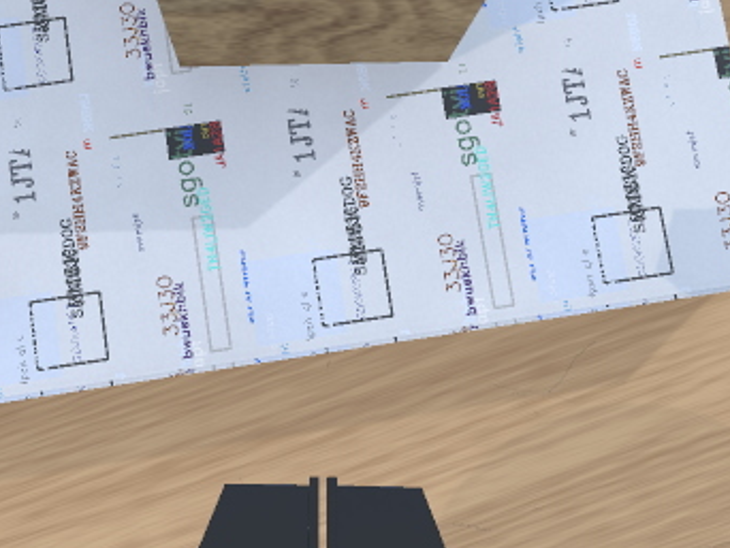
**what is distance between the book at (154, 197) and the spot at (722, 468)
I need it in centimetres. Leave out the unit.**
14

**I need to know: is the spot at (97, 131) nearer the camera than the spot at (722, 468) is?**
yes

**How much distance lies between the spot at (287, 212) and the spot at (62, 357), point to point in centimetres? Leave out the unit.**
5

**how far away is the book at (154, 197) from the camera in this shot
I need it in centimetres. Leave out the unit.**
23

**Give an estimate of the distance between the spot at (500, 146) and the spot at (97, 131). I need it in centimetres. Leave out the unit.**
8

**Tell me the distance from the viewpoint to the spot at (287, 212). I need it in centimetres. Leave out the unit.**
23

